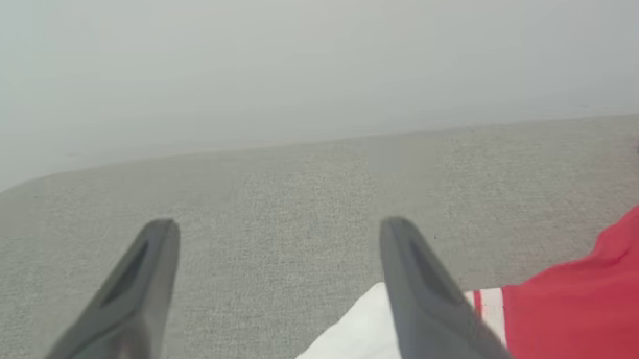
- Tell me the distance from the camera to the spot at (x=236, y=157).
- ~46.8cm
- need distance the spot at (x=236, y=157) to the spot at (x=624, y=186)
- ~30.9cm
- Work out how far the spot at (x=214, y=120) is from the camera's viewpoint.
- ~64.0cm
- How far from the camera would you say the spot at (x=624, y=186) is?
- ~35.8cm
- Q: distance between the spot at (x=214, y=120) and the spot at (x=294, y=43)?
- ~14.1cm
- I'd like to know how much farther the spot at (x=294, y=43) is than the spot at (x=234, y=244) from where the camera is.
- ~24.9cm
